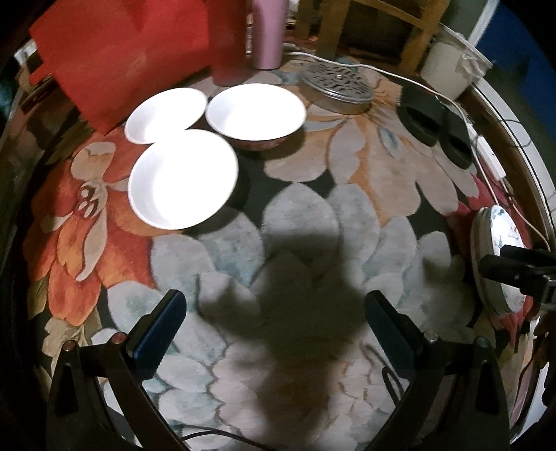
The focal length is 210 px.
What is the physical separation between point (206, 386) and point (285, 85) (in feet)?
1.46

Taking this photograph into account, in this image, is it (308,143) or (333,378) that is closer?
(333,378)

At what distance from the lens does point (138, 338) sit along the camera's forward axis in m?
0.06

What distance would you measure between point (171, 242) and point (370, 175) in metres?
0.26

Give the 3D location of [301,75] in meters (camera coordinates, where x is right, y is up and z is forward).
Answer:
(0.039, 0.256, 0.282)

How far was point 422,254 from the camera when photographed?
22.7 cm

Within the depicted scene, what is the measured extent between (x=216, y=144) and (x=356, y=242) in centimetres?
17.9

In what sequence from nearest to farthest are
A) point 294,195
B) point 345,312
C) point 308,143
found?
point 345,312
point 294,195
point 308,143

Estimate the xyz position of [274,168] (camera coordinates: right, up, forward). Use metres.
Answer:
(-0.004, 0.075, 0.246)

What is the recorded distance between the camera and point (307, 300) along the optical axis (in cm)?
19.8

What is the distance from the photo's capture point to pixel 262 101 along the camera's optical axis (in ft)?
0.80

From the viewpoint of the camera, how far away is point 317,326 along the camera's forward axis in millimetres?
190

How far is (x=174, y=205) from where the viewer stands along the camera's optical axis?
0.20 meters

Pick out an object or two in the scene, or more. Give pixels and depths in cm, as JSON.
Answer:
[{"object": "rug", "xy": [313, 194], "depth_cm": 23.9}]

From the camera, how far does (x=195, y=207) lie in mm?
205

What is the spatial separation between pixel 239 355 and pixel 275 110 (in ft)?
0.93

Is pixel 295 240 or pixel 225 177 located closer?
pixel 225 177

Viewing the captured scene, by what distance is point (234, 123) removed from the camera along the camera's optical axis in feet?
0.80
